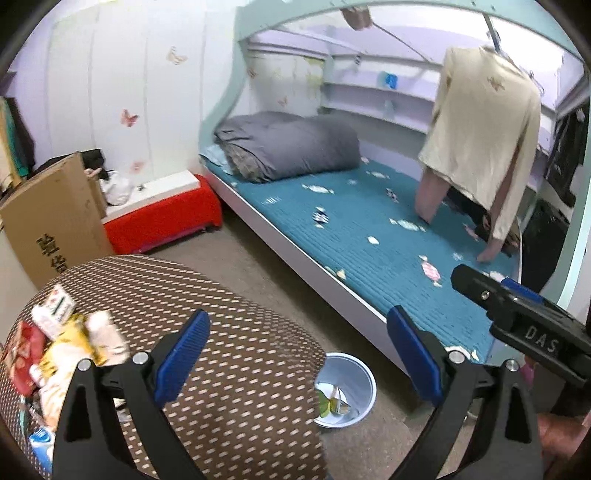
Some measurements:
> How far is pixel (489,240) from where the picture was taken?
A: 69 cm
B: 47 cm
A
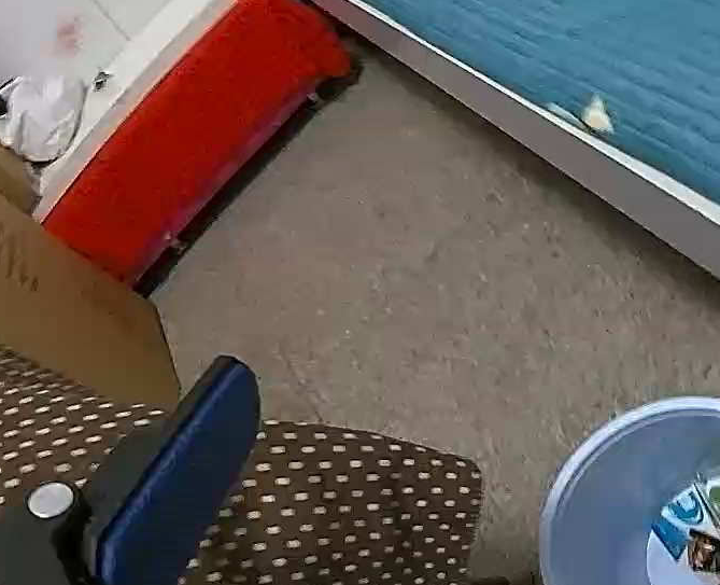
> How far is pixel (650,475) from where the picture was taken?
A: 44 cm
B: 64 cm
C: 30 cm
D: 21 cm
B
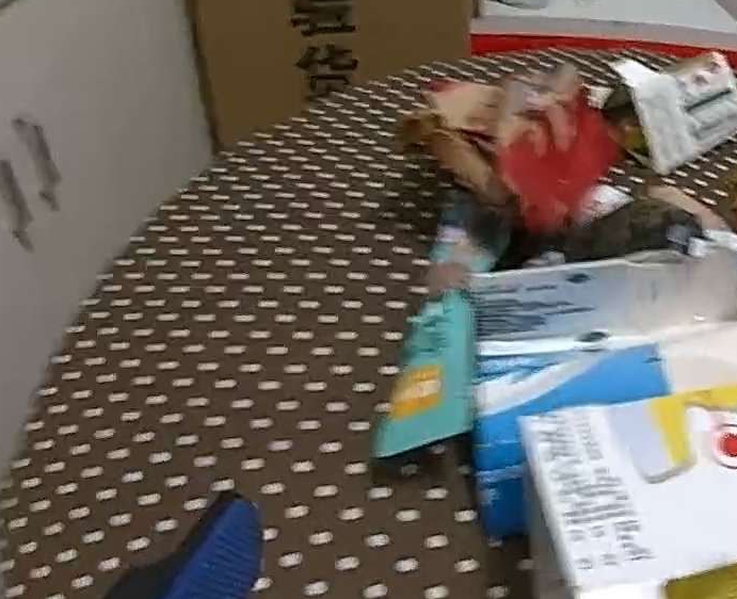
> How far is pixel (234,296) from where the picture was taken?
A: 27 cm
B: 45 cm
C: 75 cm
A
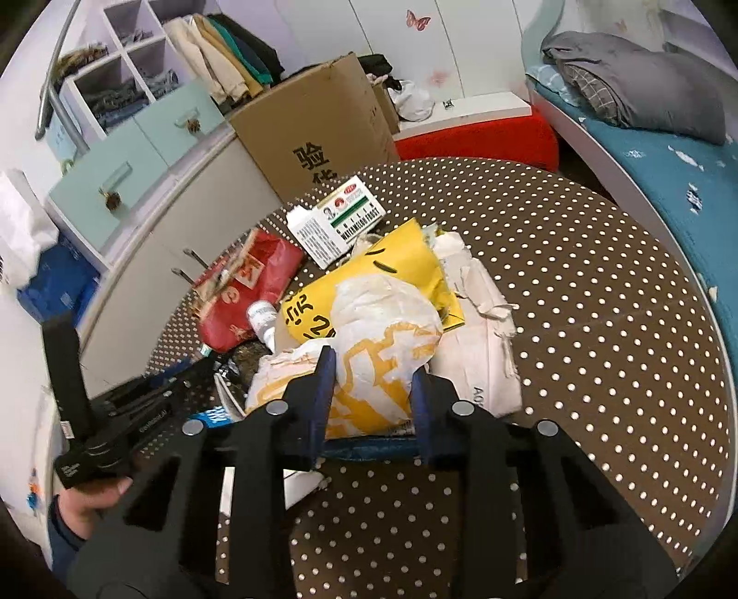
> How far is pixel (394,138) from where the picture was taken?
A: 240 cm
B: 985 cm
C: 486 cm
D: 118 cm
D
